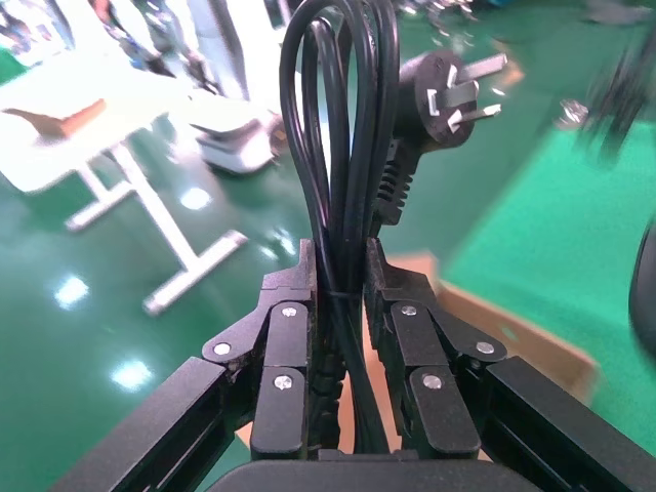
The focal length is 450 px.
Camera-to-point (641, 167) range in cm? Format: JSON -> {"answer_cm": 62.4}
Camera-to-point (505, 296) range in cm? Format: JSON -> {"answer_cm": 53.7}
Camera-to-point (531, 256) range in cm? Format: JSON -> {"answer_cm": 56.5}
Camera-to-point (653, 142) range in cm? Format: JSON -> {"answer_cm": 65.0}
Camera-to-point (588, 232) range in cm? Format: JSON -> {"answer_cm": 57.1}
